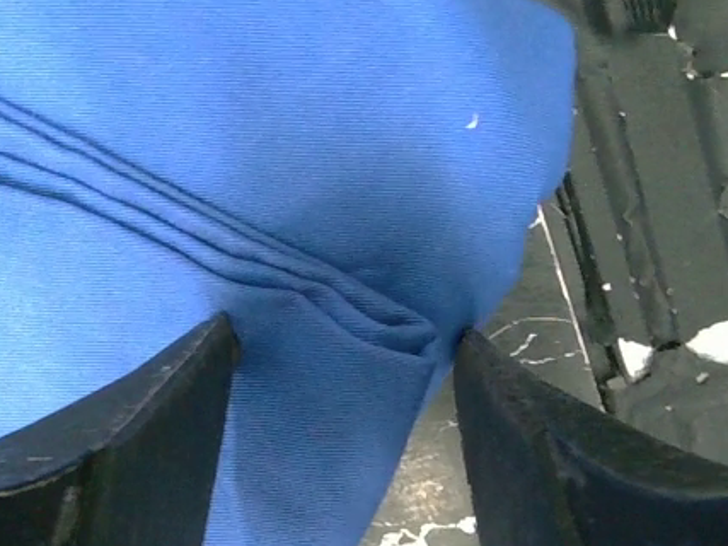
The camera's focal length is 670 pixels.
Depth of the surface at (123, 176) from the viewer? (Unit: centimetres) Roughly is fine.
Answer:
about 14 cm
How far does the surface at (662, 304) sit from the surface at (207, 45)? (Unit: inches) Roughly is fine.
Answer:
about 6 in
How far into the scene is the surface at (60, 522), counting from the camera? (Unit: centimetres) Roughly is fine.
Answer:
about 6 cm
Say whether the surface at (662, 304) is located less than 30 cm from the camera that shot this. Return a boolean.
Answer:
true
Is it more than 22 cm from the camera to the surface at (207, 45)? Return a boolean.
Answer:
false
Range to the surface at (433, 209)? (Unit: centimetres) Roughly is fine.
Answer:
about 14 cm
